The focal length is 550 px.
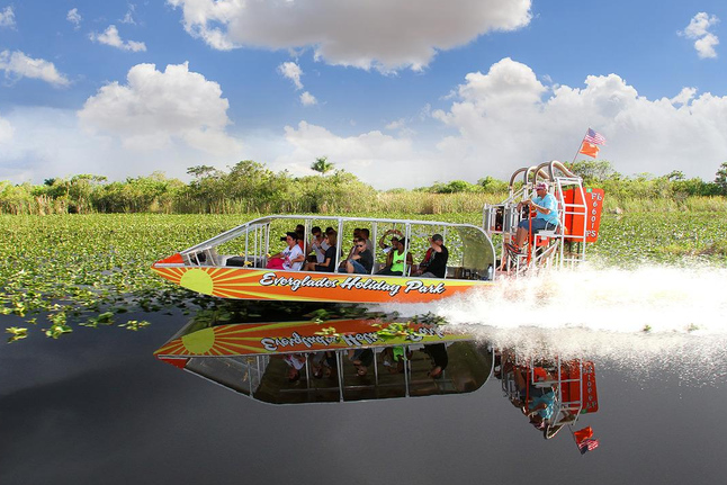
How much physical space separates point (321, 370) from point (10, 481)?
3.69 metres

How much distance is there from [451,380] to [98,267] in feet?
43.3

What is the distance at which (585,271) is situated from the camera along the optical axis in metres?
14.2

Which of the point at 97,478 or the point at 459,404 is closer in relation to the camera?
the point at 97,478

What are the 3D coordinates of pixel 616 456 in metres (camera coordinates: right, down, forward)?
(2.50, 2.11, 5.41)

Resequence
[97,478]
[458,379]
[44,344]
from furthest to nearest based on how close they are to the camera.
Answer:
1. [44,344]
2. [458,379]
3. [97,478]

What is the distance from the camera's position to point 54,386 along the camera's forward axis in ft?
24.1

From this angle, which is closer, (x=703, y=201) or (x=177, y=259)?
(x=177, y=259)

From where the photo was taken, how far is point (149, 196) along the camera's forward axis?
52850mm

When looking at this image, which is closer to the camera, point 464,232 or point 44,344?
point 44,344

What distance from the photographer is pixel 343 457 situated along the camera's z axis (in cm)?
540

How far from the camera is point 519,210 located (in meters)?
11.8

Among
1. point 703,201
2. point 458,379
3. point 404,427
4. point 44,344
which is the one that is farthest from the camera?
point 703,201

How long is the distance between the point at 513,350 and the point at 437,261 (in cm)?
284

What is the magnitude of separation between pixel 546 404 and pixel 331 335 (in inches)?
156

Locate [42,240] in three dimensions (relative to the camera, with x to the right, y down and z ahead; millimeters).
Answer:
(-13924, -96, 24024)

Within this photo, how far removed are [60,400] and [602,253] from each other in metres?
18.0

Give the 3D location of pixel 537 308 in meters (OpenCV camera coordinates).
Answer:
(3.45, 1.32, 10.88)

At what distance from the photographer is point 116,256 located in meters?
19.3

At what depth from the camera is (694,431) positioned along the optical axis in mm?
5890

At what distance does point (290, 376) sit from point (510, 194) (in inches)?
283

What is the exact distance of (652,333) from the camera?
31.4 feet

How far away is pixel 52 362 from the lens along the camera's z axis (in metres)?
8.27
